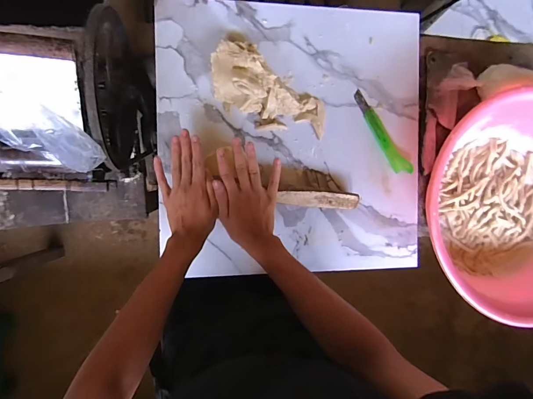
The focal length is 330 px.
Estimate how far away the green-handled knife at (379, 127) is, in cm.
63.1
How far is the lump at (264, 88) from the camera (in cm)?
58.5
